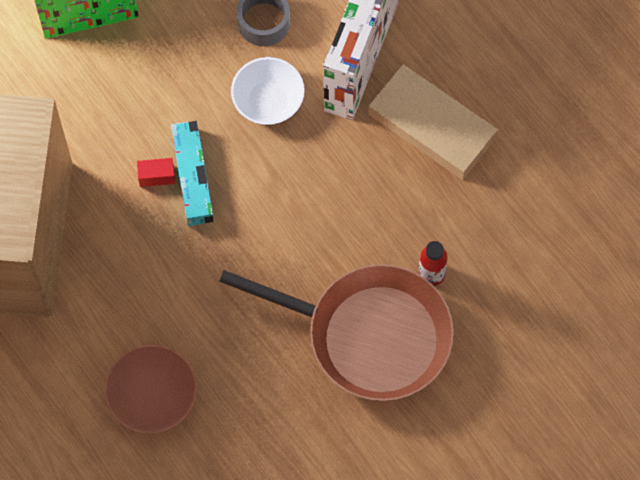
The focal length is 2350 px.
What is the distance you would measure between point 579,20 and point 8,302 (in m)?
1.129

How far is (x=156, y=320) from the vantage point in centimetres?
398.9

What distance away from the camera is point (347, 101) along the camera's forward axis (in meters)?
4.044

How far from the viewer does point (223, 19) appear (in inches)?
164.71

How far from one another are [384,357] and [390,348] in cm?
1.9

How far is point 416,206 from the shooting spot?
405.8 centimetres

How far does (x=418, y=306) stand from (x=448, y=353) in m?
0.115

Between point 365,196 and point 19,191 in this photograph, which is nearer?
point 19,191

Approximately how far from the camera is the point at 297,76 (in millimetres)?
4103

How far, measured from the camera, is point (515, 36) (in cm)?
416.8

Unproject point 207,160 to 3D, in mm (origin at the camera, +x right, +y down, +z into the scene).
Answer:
(-196, -139, 4090)

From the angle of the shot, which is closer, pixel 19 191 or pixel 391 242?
pixel 19 191

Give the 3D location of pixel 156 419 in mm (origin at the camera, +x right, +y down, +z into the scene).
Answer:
(-273, 300, 3923)

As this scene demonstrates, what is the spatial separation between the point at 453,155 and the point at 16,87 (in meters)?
0.781

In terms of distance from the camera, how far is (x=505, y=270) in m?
4.016

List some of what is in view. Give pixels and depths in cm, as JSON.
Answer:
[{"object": "bowl", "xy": [267, 90], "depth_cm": 413.1}, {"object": "box", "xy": [156, 172], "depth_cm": 404.1}]

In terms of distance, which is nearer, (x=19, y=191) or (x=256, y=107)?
(x=19, y=191)

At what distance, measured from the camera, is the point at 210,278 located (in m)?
4.015
